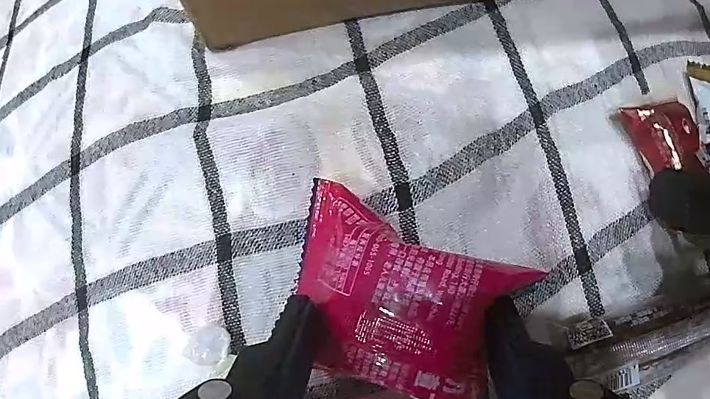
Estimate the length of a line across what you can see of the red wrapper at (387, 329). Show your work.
True size ≈ 3.8 cm
Edge pixels: (366, 380), (423, 247)
Apparent size = sqrt((423 - 366)^2 + (380 - 247)^2) = 145 px
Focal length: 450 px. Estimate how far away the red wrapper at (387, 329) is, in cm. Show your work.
Distance = focal length * true size / apparent size = 450 * 3.8 / 145 = 11.8 cm
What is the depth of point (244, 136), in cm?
15.1
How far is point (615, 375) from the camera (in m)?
0.120
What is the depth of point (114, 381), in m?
0.126
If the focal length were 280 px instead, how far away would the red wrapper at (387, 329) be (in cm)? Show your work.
Distance = focal length * true size / apparent size = 280 * 3.8 / 145 = 7.3 cm
